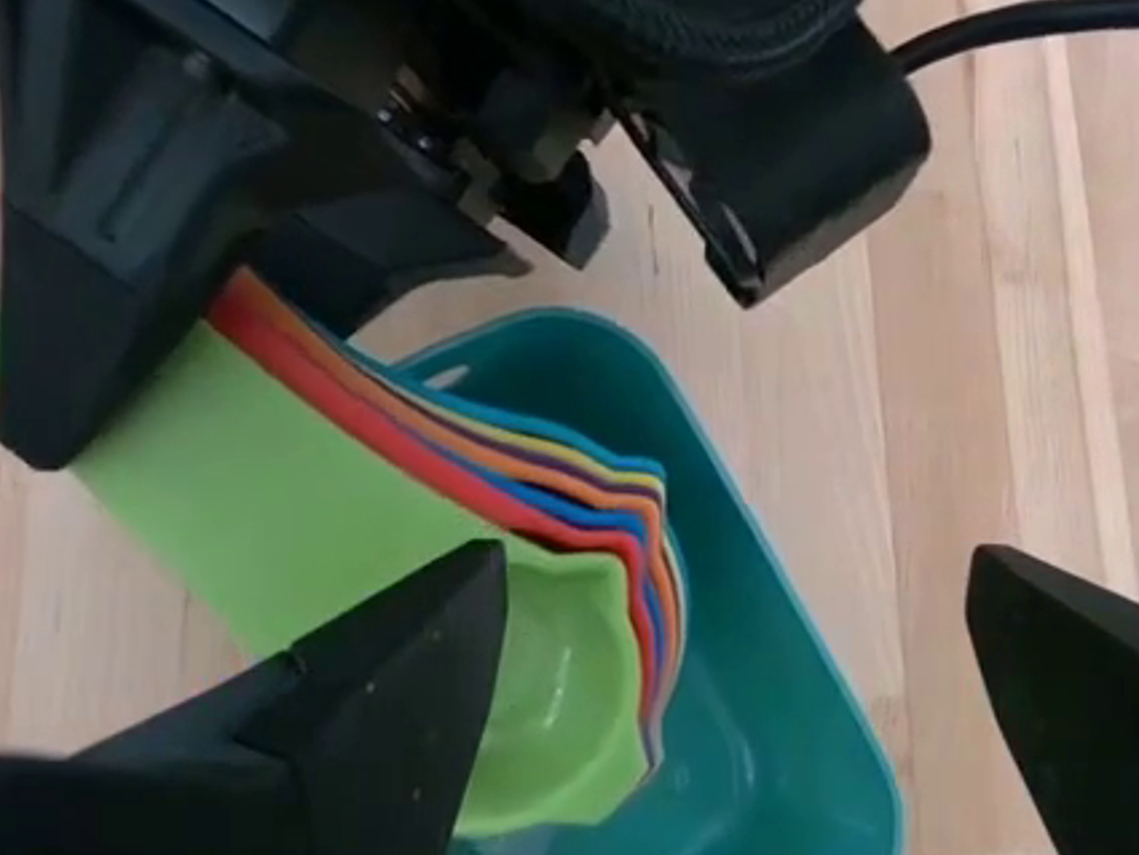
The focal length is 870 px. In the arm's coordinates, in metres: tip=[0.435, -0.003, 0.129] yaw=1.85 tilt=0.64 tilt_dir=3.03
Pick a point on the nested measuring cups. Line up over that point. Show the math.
Nested measuring cups: at (564, 676)
Going straight down, the gripper lands at: (645, 591)
Offset right in the image: about -0.014 m
Offset up in the image: about -0.015 m
Image right, in the arm's axes = (cos(yaw), sin(yaw)) = (cos(1.85), sin(1.85)) = (-0.276, 0.961)
Image up, in the arm's axes = (-sin(yaw), cos(yaw)) = (-0.961, -0.276)
Move = offset right * image right + offset up * image up = -0.014 * (-0.276, 0.961) + (-0.015) * (-0.961, -0.276) = (0.018, -0.009) m
New position = tip + move = (0.435, -0.003) + (0.018, -0.009) = (0.453, -0.012) m
Distance to move = sqrt(0.018^2 + (-0.009)^2) = 0.02012 m
Lined up to begin with (within 0.02 m)? 0.02012 >= 0.02, so no
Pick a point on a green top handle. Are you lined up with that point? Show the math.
Green top handle: at (205, 406)
Going straight down, the gripper lands at: (645, 591)
Offset right in the image: about -0.073 m
Offset up in the image: about 0.027 m
Image right, in the arm's axes = (cos(yaw), sin(yaw)) = (cos(1.85), sin(1.85)) = (-0.276, 0.961)
Image up, in the arm's axes = (-sin(yaw), cos(yaw)) = (-0.961, -0.276)
Move = offset right * image right + offset up * image up = -0.073 * (-0.276, 0.961) + 0.027 * (-0.961, -0.276) = (-0.006, -0.078) m
New position = tip + move = (0.435, -0.003) + (-0.006, -0.078) = (0.429, -0.081) m
Distance to move = sqrt((-0.006)^2 + (-0.078)^2) = 0.078 m
Lined up (within 0.02 m)? 0.078 >= 0.02, so no
